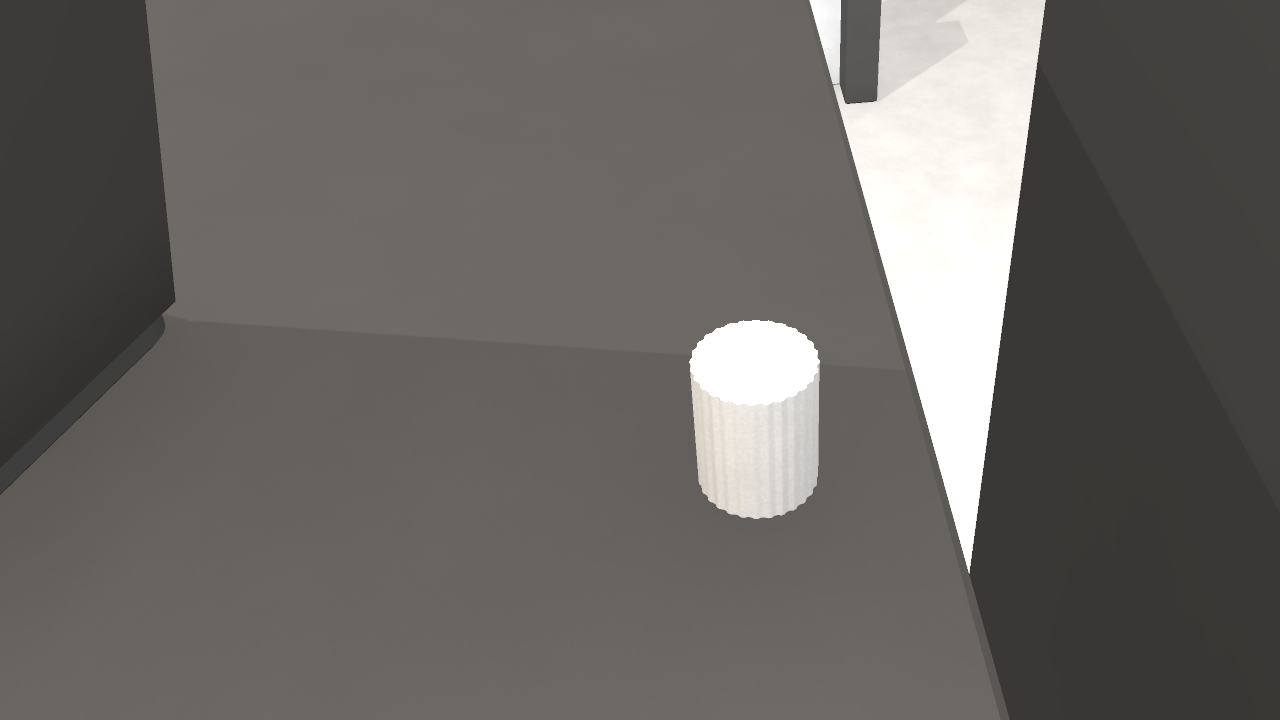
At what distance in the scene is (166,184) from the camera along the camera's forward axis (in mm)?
364

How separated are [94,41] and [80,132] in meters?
0.018

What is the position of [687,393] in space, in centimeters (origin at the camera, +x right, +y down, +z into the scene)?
(1.0, 0.7, 28.0)

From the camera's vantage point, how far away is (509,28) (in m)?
0.419

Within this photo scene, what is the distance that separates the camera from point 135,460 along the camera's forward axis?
0.279 metres

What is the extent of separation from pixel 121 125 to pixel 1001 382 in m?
0.710

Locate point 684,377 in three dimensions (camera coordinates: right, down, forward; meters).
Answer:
(0.010, 0.004, 0.284)

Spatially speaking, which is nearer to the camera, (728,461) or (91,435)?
(728,461)

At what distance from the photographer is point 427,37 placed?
41.9cm

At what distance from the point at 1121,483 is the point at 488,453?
0.462 metres

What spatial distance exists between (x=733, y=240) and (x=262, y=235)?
12.5 centimetres

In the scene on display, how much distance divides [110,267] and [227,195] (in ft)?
0.280

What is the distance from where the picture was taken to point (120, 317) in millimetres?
288

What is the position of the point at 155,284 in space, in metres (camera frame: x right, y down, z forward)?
(-0.112, -0.017, 0.296)

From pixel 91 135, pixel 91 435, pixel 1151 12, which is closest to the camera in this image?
pixel 91 135

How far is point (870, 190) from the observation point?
186.7 cm

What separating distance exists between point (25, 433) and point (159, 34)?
0.211 metres

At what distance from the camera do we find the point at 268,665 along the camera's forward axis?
234 mm

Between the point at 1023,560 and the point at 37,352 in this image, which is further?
the point at 1023,560

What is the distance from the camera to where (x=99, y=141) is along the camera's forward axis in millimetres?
253

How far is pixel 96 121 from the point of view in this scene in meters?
0.249

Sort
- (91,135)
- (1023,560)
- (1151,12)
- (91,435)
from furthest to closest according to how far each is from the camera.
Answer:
(1023,560), (1151,12), (91,435), (91,135)
